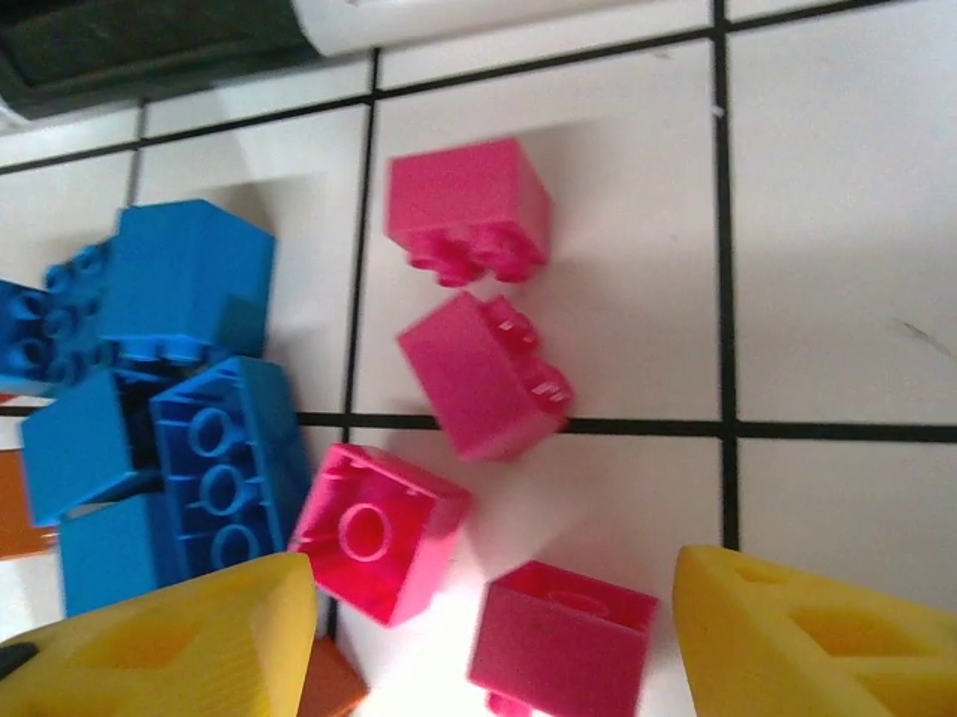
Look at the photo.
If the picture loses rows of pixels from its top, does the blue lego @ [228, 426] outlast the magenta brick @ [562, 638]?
No.

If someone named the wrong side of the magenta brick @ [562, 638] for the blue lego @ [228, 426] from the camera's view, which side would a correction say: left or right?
Left.

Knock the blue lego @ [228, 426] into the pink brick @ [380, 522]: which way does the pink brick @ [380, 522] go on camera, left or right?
Right.

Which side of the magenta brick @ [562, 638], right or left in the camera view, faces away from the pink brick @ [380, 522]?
Right.

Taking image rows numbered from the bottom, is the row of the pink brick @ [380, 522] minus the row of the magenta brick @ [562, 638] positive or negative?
Positive.

